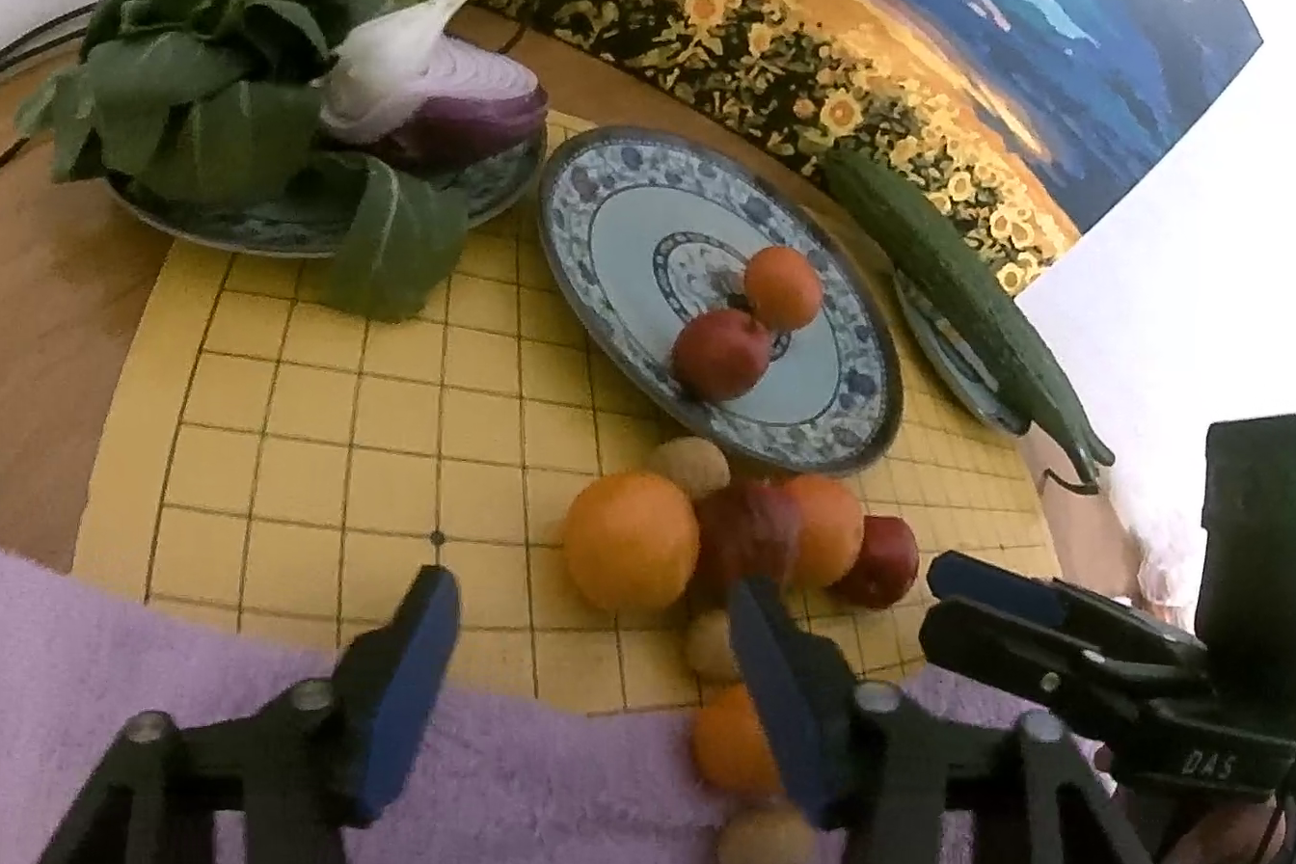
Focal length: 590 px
<question>Would moving the cucumber left or right bring it to the horizontal centre of the image?
1) left
2) right</question>
<answer>1)</answer>
<question>Where is the tangerine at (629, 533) relative to the cucumber in the image, left or right?
1) right
2) left</question>
<answer>2)</answer>
<question>If the robot picked up the large blue-patterned plate at (651, 224), would it need to carry it left or right to reach the cucumber?
1) left
2) right</question>
<answer>2)</answer>
